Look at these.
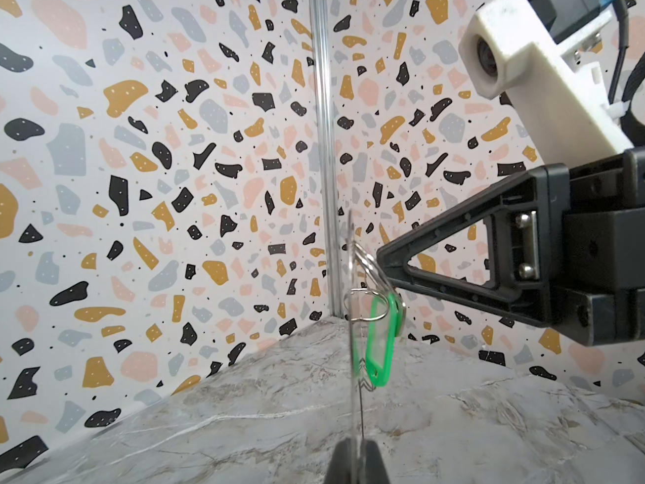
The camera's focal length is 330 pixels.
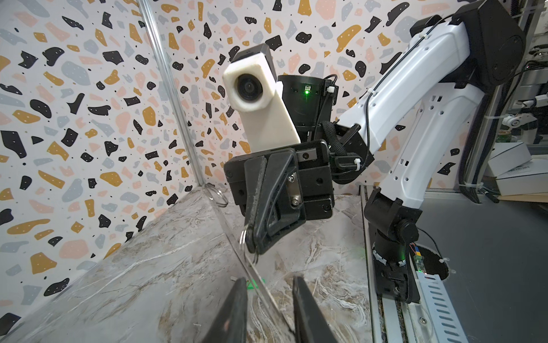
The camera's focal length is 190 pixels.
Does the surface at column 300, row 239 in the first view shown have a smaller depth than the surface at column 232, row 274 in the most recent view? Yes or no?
no
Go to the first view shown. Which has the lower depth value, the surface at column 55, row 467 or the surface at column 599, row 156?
the surface at column 599, row 156
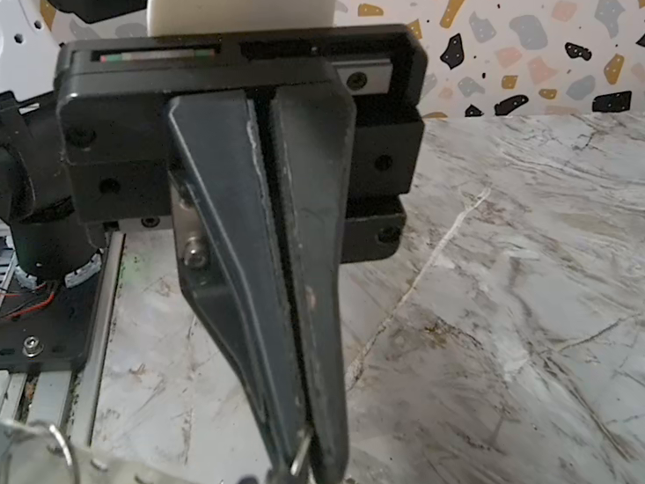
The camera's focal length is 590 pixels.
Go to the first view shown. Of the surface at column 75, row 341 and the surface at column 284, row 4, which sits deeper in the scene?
the surface at column 284, row 4
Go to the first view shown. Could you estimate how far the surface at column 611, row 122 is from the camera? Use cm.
12.8 centimetres
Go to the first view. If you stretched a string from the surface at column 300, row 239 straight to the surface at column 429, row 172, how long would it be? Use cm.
35.0 centimetres
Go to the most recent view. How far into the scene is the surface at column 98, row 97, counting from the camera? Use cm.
13.5 centimetres
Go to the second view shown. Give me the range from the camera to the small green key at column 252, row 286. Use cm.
42.1 centimetres
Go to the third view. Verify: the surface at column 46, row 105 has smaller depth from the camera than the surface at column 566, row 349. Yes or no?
yes
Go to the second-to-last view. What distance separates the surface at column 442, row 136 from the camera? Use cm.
31.3 centimetres
